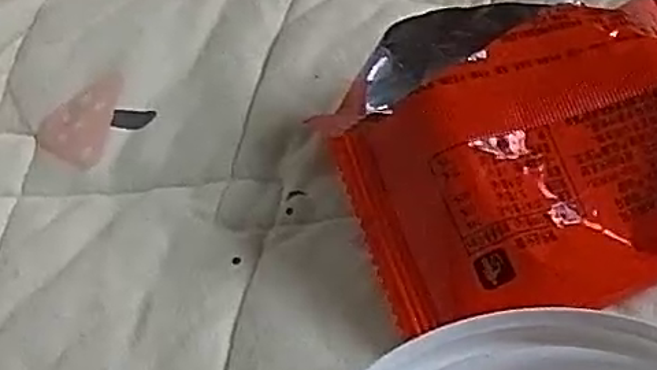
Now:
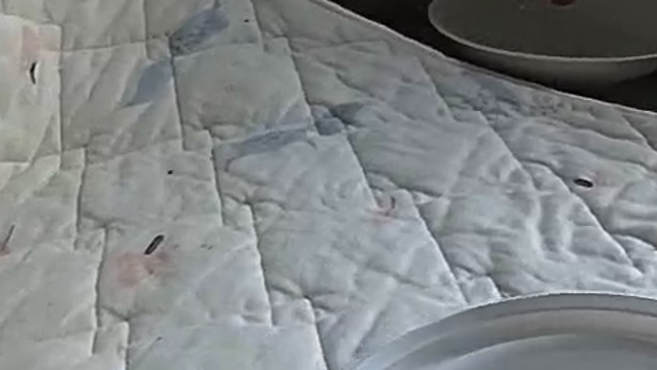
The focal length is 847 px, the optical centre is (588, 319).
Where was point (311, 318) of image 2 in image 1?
out of view
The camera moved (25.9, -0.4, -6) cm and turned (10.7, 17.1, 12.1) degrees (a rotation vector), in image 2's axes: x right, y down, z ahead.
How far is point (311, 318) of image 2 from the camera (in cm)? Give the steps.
Same point in image 1: out of view, so can't triangulate
Estimated depth ≈ 31.7 cm
